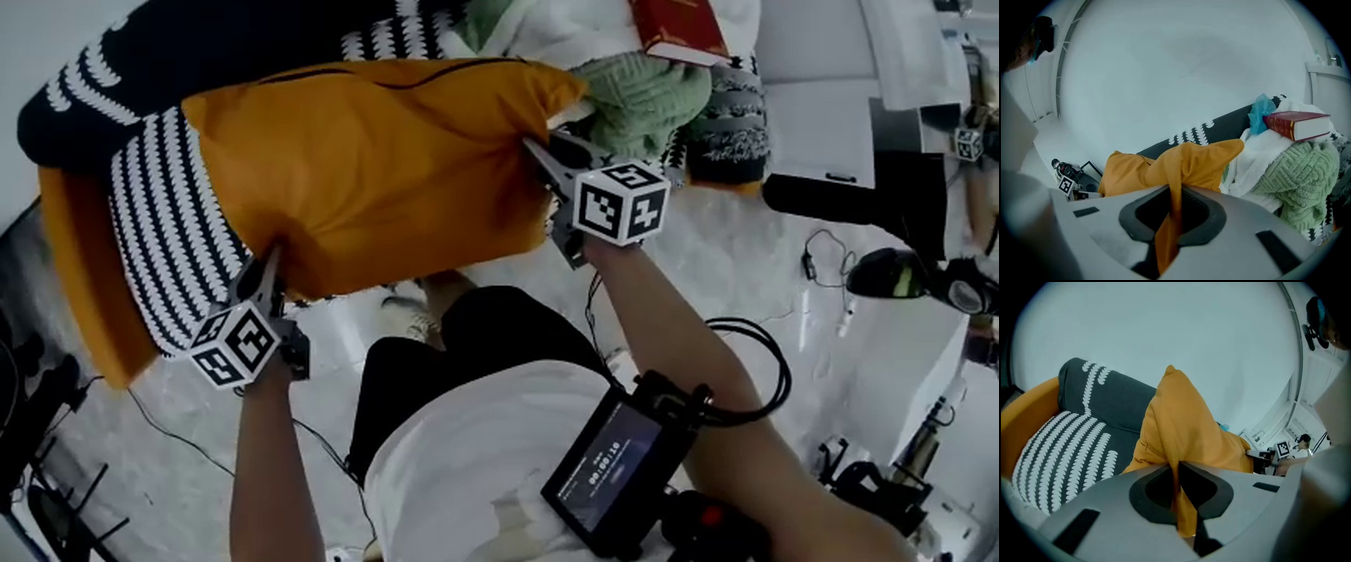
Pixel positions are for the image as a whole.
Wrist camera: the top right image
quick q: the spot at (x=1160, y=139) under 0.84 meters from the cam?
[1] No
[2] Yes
[2]

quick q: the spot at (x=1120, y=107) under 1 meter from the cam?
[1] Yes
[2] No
[1]

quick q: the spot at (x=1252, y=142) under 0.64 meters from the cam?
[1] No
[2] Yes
[2]

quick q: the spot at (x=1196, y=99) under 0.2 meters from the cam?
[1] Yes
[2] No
[2]

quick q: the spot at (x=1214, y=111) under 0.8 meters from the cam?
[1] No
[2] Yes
[2]

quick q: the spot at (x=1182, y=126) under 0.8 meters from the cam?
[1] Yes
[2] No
[1]

